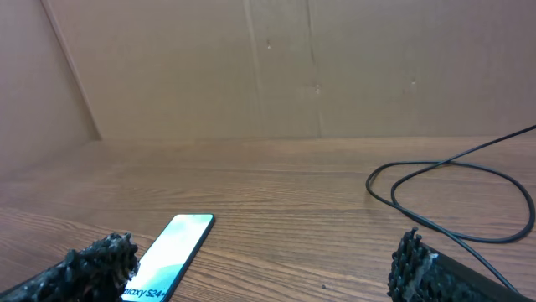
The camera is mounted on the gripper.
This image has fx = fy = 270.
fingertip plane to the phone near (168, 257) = 20.0 centimeters
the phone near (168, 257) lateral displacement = 13.3 centimeters left
